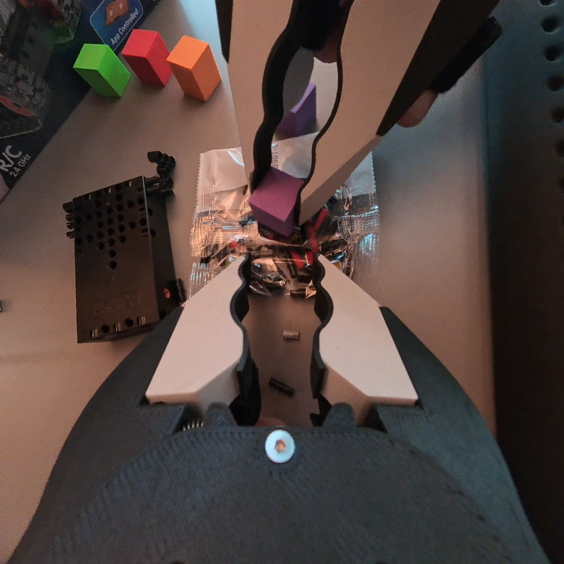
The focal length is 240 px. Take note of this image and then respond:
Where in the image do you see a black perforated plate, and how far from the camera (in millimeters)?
(116,259), 156 millimeters

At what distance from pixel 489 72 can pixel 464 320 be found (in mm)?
169

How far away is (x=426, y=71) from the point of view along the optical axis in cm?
7.5

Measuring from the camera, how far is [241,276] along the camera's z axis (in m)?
0.111

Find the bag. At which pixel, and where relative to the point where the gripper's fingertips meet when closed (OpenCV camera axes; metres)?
[219,195], offset (-0.046, -0.049, 0.025)

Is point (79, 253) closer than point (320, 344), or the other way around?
point (320, 344)

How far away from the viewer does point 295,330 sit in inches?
6.06

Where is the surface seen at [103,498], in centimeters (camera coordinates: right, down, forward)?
(-3.2, 3.9, 4.2)

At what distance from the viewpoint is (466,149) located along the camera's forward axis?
160 mm

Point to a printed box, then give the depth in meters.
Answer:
[24, 91], 0.188 meters

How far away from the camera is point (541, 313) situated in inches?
4.72

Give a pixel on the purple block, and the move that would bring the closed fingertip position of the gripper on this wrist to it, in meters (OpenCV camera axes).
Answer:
[276, 203], offset (-0.003, -0.028, -0.020)

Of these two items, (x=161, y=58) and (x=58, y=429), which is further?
(x=161, y=58)

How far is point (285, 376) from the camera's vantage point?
149 mm

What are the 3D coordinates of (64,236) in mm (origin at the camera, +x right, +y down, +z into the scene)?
(-179, -37, 196)

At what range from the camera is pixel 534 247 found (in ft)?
0.414

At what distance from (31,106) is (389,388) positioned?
0.321 meters

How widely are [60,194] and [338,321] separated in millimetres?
259

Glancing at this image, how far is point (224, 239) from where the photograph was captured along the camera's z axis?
6.55 inches

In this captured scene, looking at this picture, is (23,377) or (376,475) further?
(23,377)

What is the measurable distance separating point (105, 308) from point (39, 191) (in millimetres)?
153
